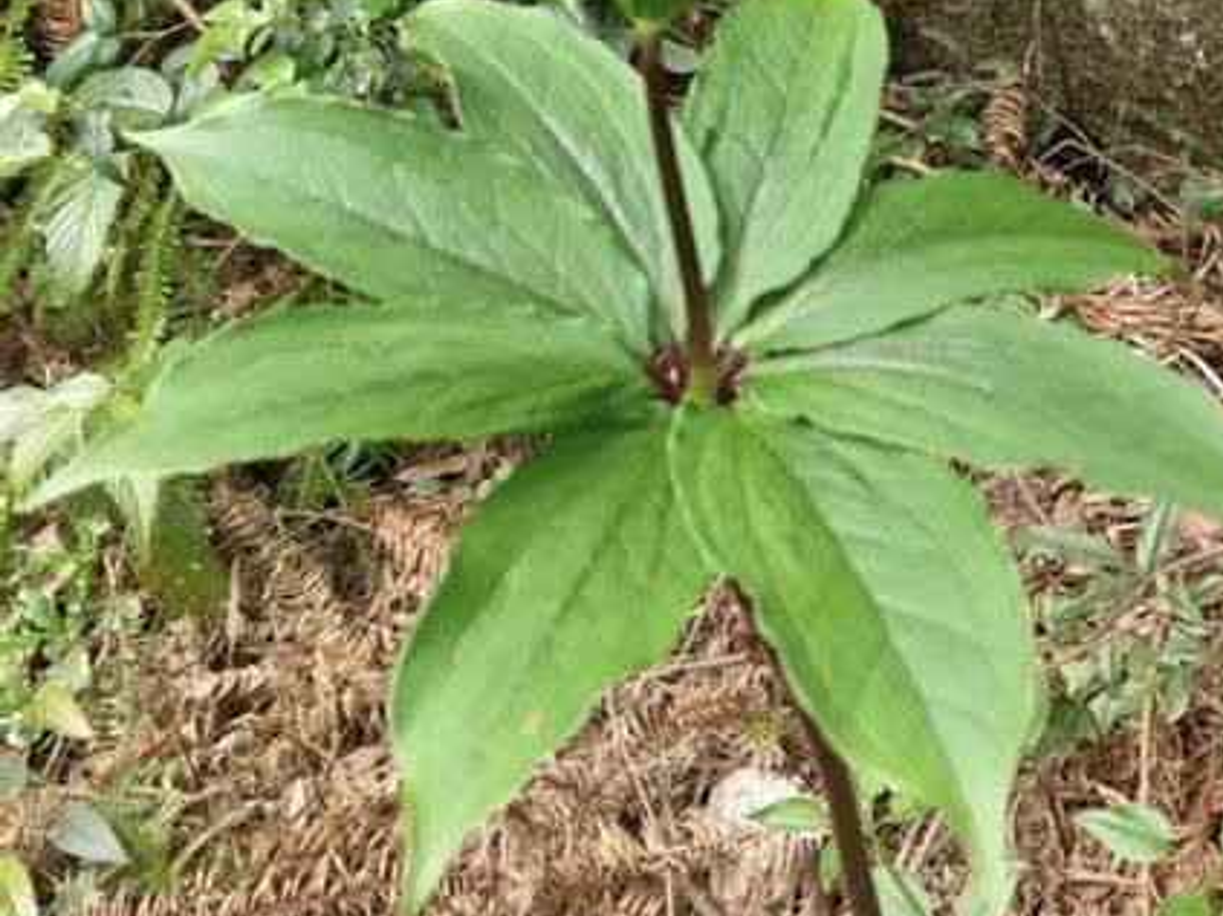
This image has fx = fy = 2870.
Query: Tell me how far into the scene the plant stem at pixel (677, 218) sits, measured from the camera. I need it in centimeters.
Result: It's about 56.3 cm away.
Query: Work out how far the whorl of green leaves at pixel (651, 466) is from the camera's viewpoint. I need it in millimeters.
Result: It's roughly 574 mm from the lens.
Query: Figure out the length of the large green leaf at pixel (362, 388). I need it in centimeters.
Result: Approximately 12.0 cm.
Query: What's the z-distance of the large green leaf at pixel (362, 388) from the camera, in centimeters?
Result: I'd say 56.9 cm.
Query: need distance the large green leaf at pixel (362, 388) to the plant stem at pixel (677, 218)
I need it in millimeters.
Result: Just about 71 mm.
